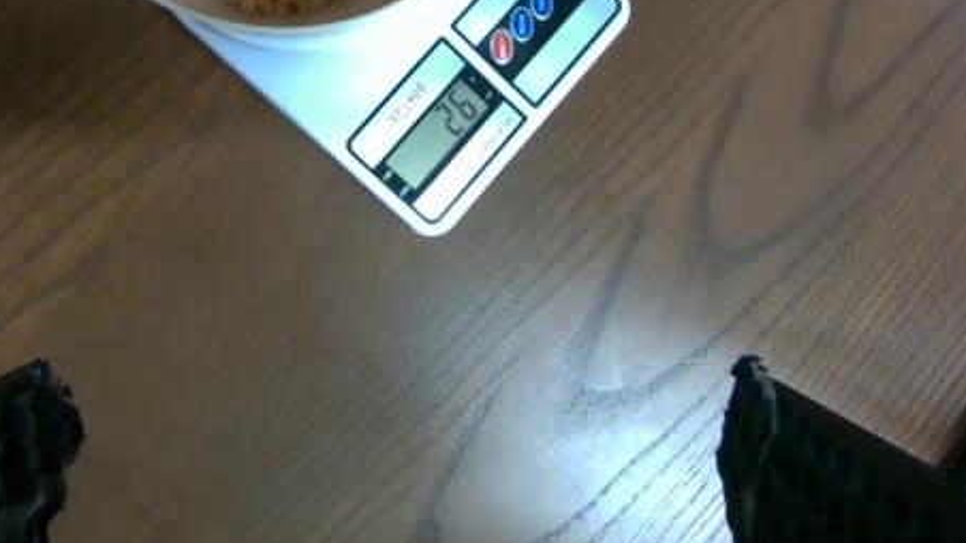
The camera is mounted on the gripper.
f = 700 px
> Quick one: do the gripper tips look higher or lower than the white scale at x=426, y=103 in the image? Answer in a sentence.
The gripper tips are lower in the image.
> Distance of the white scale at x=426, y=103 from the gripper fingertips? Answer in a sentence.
The distance separating the white scale at x=426, y=103 from the fingertips is 230 mm.
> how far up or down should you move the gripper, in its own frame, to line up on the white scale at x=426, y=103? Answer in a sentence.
The up/down move of the end effector in its own frame that lines it up with the white scale at x=426, y=103 is 40 mm down.
